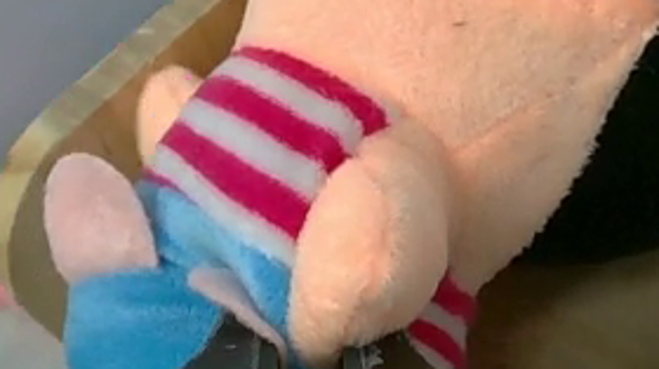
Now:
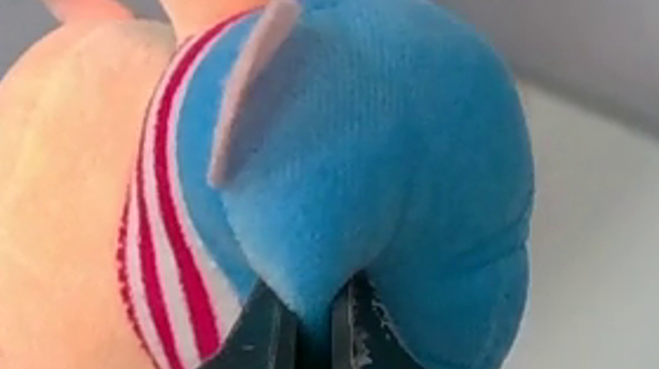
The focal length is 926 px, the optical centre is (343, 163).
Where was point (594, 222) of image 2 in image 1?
hidden
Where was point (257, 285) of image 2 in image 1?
moved
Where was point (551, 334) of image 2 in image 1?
hidden
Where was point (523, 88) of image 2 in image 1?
hidden
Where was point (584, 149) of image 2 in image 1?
hidden
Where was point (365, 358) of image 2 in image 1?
on the gripper
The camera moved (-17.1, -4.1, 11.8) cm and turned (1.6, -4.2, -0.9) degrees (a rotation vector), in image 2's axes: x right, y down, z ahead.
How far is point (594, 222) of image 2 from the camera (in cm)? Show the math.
Same point in image 1: hidden, so can't triangulate
Depth by eye ≈ 76.9 cm
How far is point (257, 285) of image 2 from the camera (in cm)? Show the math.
Same point in image 1: it moved, so can't triangulate
Depth by eye ≈ 13.2 cm
